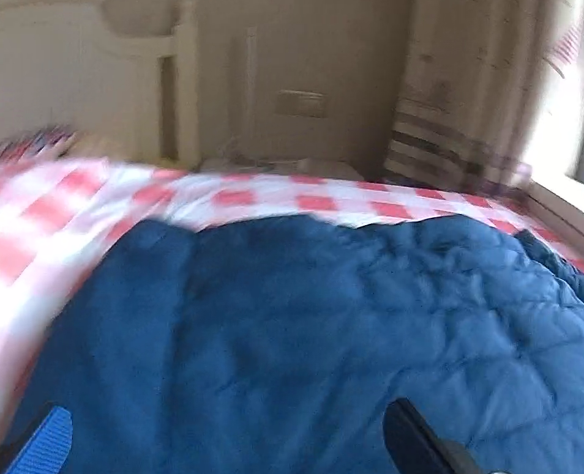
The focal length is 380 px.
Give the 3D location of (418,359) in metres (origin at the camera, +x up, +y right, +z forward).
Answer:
(-0.064, 0.071, 0.192)

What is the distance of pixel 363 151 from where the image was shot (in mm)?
1350

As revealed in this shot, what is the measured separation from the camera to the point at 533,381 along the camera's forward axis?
181 millimetres

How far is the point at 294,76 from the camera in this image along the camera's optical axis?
3.946 ft

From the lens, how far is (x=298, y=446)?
14.8cm

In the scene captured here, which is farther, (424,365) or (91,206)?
(91,206)

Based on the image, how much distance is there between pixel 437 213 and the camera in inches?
22.16

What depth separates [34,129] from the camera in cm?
105.3

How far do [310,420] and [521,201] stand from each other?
30.66 inches

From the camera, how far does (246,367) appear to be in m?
0.182

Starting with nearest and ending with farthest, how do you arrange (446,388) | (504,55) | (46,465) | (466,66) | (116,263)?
(46,465)
(446,388)
(116,263)
(504,55)
(466,66)

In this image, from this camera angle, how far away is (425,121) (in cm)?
101.4

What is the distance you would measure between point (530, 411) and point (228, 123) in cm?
121.1

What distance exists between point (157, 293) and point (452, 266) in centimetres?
22.2

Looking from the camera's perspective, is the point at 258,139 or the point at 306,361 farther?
the point at 258,139

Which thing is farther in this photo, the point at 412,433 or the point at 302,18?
the point at 302,18

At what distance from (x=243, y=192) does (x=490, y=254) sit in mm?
342

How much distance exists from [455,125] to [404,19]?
1.655 ft

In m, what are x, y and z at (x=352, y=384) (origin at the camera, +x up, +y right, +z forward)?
(-0.072, 0.032, 0.178)

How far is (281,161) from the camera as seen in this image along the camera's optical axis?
125.3 centimetres

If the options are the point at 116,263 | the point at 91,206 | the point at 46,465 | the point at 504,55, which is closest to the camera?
the point at 46,465

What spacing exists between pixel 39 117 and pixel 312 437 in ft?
4.406

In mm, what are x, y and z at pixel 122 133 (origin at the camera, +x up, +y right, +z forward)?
(366, -544, 1142)
